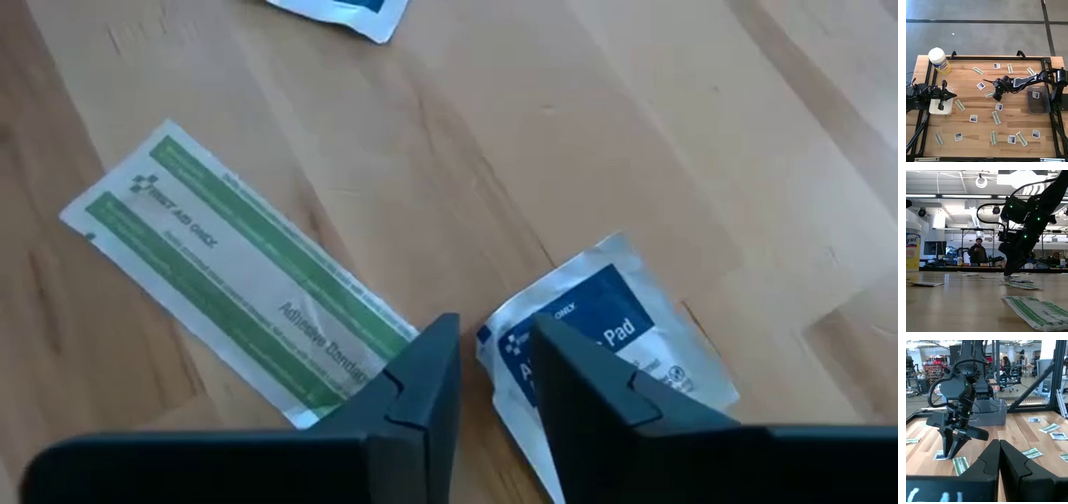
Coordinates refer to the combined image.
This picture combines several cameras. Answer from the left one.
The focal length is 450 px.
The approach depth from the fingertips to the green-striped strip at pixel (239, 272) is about 0.007 m.
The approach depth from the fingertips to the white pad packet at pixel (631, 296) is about 0.011 m.
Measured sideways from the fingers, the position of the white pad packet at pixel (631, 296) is 0.034 m right.
